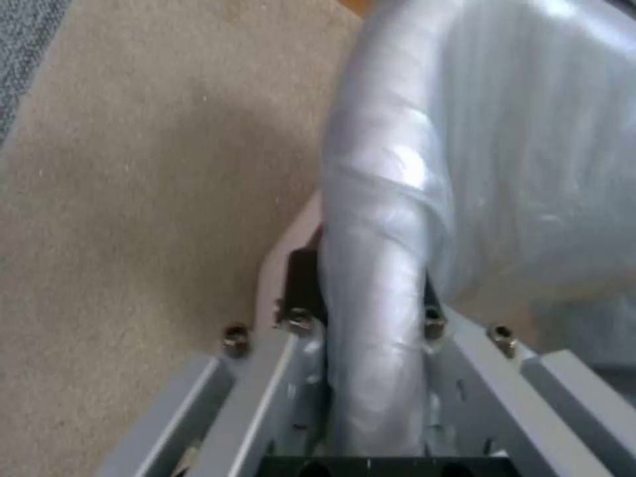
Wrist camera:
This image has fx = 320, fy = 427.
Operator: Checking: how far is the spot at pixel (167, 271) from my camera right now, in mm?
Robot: Approximately 300 millimeters.
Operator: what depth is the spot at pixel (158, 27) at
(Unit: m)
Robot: The camera is 0.33 meters from the spot at pixel (158, 27).
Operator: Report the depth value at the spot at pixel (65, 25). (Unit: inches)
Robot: Close to 12 inches.
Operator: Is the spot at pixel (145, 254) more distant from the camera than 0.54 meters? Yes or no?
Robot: No
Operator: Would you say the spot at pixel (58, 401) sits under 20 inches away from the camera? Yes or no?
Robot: Yes
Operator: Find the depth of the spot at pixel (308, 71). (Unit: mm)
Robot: Approximately 387 millimeters.
